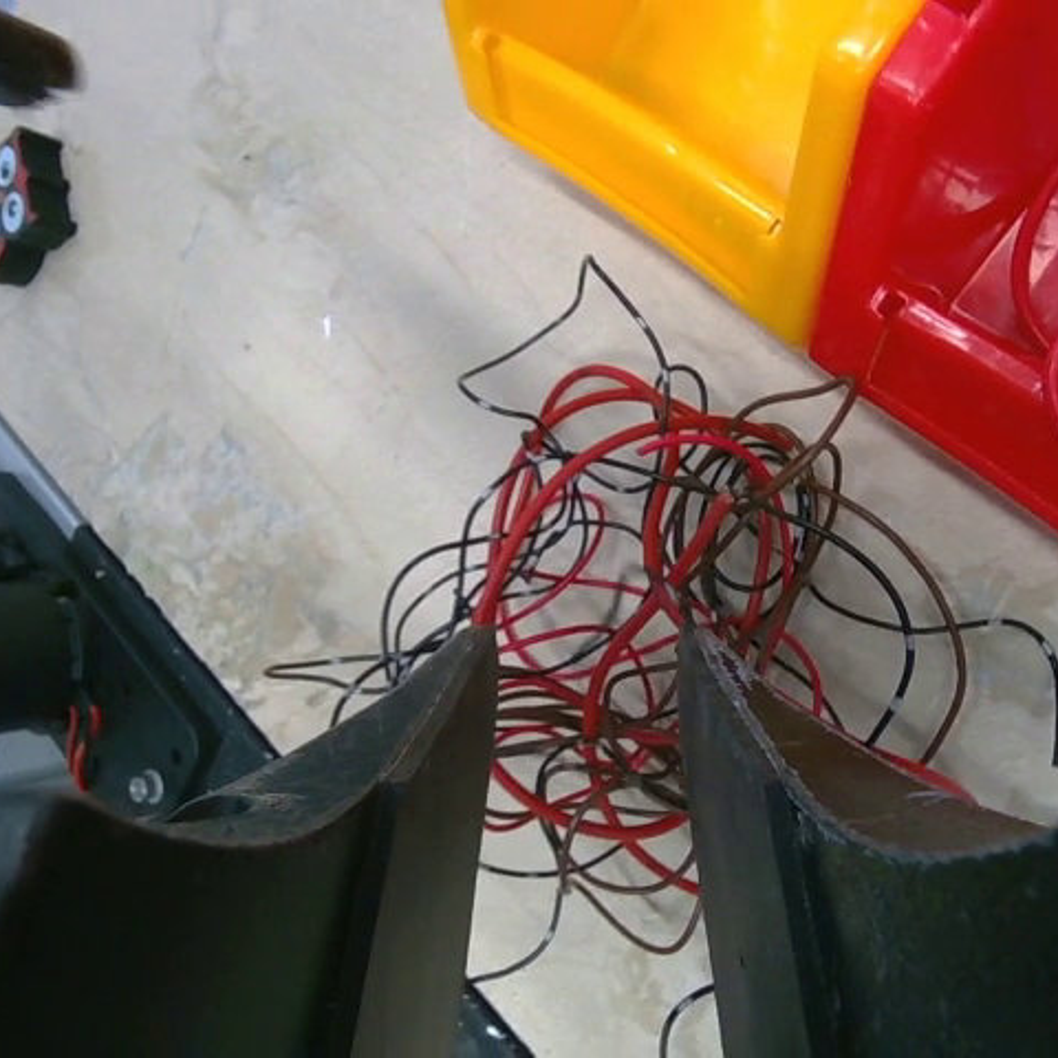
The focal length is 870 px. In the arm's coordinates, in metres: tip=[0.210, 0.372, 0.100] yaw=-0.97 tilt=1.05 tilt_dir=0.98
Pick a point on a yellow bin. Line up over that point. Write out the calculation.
Yellow bin: pixel (662, 133)
Spot straight below the gripper: (756, 630)
Error right in the image ≈ -0.004 m
Error up in the image ≈ 0.109 m
Image right, in the arm's axes = (cos(yaw), sin(yaw)) = (cos(-0.97), sin(-0.97)) = (0.565, -0.825)
Image up, in the arm's axes = (-sin(yaw), cos(yaw)) = (0.825, 0.565)
Move = error right × image right + error up × image up = -0.004 × (0.565, -0.825) + 0.109 × (0.825, 0.565) = (0.088, 0.065) m
Target = tip + move = (0.210, 0.372) + (0.088, 0.065) = (0.298, 0.437) m
Distance to move = √(0.088² + 0.065²) = 0.109 m
Already lined up (within 0.02 m)? 0.109 ≥ 0.02, so no
